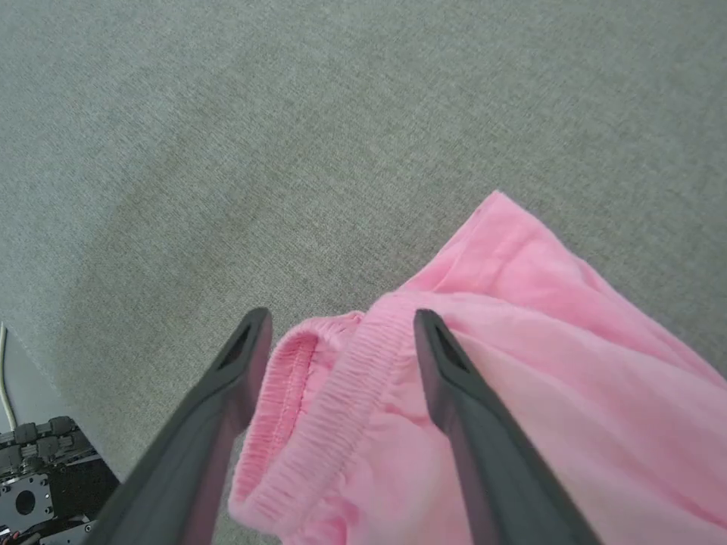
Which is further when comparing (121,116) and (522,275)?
(121,116)

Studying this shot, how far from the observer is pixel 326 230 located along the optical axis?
7.04 inches

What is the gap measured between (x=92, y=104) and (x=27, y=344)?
0.152 m

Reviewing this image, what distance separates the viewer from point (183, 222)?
192mm

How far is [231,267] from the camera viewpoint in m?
0.183

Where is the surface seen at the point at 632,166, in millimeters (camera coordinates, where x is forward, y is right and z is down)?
(177, 125, -49)

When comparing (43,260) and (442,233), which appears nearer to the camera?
(442,233)

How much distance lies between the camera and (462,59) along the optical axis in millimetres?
199

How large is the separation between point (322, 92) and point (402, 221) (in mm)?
85

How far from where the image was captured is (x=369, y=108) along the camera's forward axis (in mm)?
193

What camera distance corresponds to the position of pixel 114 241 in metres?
0.199

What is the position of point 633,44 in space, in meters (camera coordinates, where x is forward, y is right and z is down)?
(0.201, 0.145, -0.122)

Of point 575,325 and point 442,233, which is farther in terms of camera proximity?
point 442,233

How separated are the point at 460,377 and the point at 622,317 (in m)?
0.100

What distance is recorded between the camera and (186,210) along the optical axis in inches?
7.57

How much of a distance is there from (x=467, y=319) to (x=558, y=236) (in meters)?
0.066

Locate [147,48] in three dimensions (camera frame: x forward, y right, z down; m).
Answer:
(0.221, -0.134, -0.140)

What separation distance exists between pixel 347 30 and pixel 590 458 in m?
0.232

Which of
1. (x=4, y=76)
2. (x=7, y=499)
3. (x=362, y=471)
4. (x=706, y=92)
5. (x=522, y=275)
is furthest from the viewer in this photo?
(x=7, y=499)

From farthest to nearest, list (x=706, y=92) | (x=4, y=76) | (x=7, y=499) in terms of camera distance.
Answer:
(x=7, y=499)
(x=4, y=76)
(x=706, y=92)

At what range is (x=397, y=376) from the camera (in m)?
0.132

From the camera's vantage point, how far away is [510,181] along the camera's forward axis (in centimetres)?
17.7

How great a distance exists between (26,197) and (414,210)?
23.9cm
